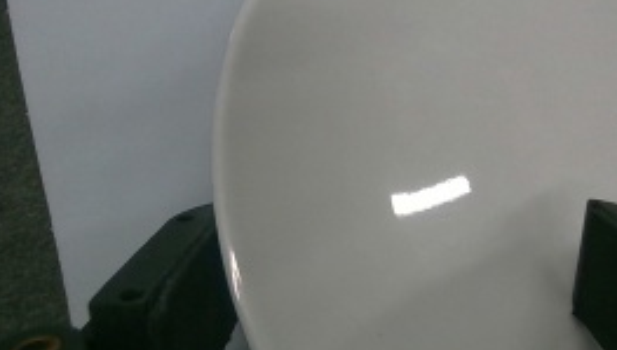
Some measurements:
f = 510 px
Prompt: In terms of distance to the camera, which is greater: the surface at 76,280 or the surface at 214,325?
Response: The surface at 76,280

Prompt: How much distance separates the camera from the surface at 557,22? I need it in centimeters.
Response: Approx. 13.5 cm

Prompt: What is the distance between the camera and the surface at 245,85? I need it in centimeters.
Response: Approx. 9.2 cm

